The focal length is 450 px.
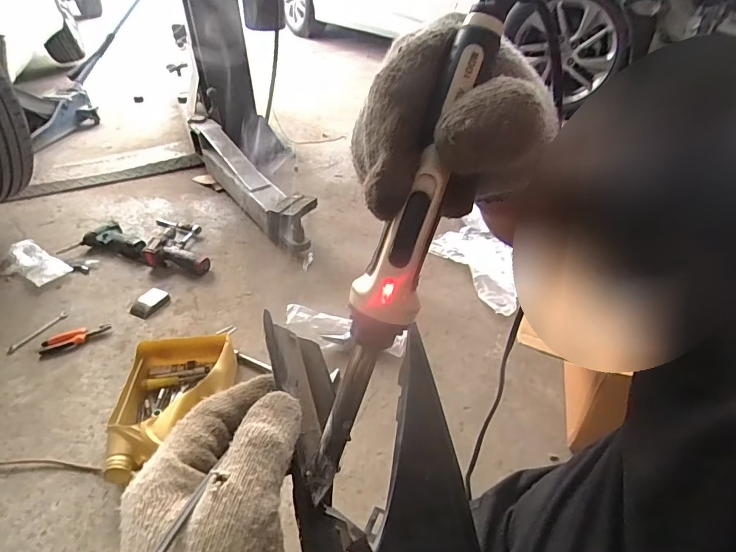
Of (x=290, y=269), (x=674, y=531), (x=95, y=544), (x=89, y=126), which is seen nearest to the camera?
(x=674, y=531)

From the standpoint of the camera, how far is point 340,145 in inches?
83.83

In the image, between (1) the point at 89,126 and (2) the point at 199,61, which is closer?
(2) the point at 199,61

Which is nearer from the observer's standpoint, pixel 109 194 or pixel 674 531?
pixel 674 531

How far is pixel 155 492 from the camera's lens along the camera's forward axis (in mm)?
190

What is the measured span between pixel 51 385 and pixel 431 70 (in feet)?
3.777

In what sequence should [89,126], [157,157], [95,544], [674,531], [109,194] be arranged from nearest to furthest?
[674,531] < [95,544] < [109,194] < [157,157] < [89,126]

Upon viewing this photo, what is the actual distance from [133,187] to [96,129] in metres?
0.838

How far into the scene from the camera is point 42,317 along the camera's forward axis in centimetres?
116.8

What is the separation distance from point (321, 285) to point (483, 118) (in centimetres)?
114.9

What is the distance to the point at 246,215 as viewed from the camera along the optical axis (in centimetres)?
154.2

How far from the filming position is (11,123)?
1.344 metres

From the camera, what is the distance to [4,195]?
1.541 meters

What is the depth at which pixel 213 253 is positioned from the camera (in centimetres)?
137.9

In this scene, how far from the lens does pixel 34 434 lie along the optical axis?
896mm

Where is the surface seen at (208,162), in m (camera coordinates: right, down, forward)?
(-0.625, -0.444, 1.749)

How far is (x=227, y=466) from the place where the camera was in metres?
0.193

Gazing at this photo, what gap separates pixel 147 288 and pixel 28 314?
29.9cm

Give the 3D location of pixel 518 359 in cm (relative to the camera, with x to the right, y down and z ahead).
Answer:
(34.1, 18.8, 103.3)

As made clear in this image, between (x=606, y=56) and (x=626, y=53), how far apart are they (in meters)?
0.228

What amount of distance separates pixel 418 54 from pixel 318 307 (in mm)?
1064

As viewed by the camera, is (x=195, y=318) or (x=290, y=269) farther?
(x=290, y=269)

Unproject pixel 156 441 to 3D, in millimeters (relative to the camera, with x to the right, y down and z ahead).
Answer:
(-382, 298, 807)
